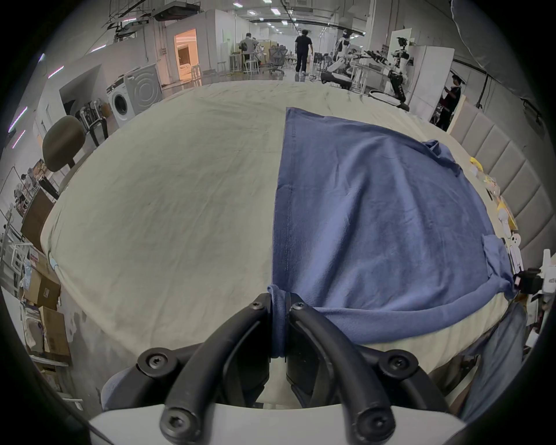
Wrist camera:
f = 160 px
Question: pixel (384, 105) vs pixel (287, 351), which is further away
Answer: pixel (384, 105)

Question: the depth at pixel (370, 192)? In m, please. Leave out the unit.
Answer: 0.215

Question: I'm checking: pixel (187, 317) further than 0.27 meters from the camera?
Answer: no

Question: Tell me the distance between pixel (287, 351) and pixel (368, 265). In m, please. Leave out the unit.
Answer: 0.121

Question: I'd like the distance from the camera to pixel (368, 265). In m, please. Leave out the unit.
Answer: 0.154

